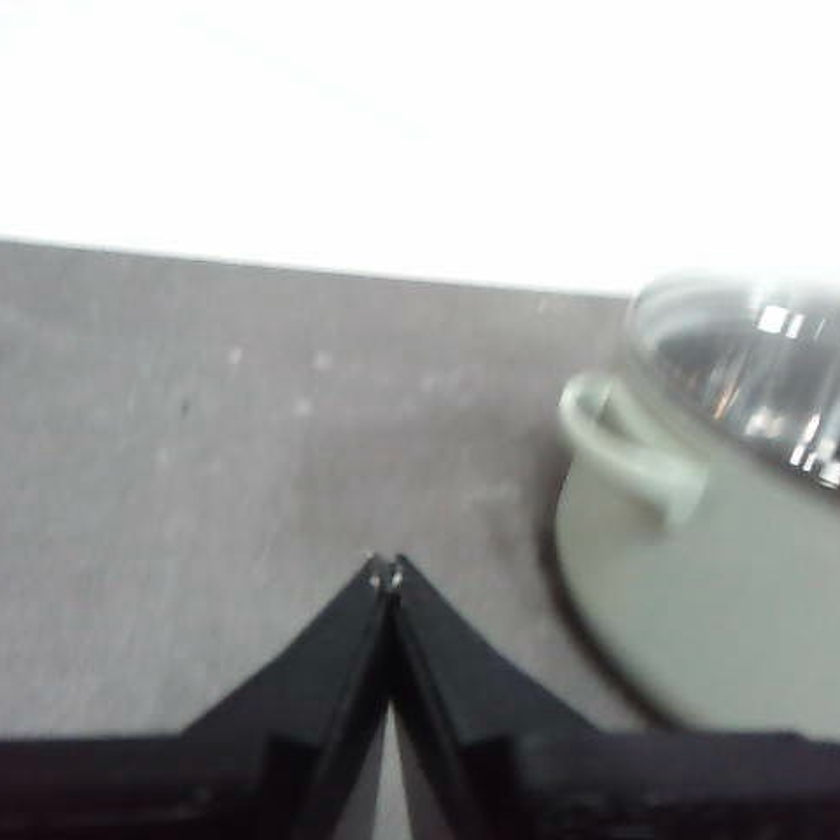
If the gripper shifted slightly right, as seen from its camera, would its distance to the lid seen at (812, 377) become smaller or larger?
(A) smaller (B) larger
A
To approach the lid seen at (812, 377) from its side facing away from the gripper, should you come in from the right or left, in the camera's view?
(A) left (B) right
B
